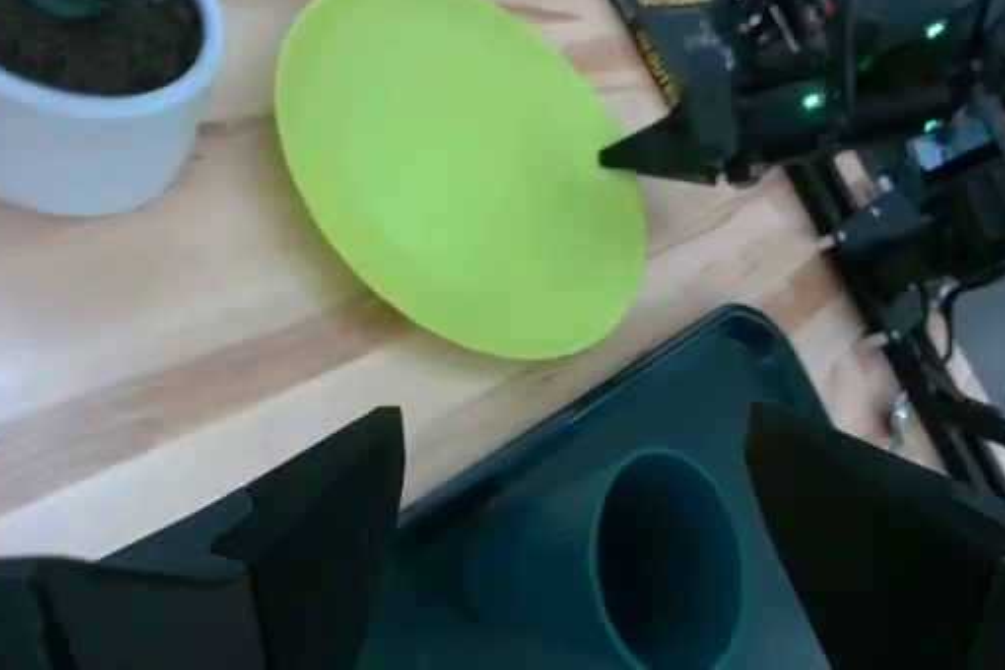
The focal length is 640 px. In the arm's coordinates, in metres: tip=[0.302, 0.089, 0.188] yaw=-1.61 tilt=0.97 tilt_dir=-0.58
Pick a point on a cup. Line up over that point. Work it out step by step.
Cup: at (639, 590)
Spot straight below the gripper: (246, 537)
Gap right in the picture ≈ 0.153 m
Gap up in the picture ≈ -0.017 m
Picture right, in the arm's axes = (cos(yaw), sin(yaw)) = (cos(-1.61), sin(-1.61)) = (-0.039, -0.999)
Picture up, in the arm's axes = (-sin(yaw), cos(yaw)) = (0.999, -0.039)
Move = gap right × picture right + gap up × picture up = 0.153 × (-0.039, -0.999) + (-0.017) × (0.999, -0.039) = (-0.023, -0.152) m
Goal = tip + move = (0.302, 0.089) + (-0.023, -0.152) = (0.279, -0.063) m
Distance to move = √((-0.023)² + (-0.152)²) = 0.154 m
Lined up already (within 0.02 m)? 0.154 ≥ 0.02, so no
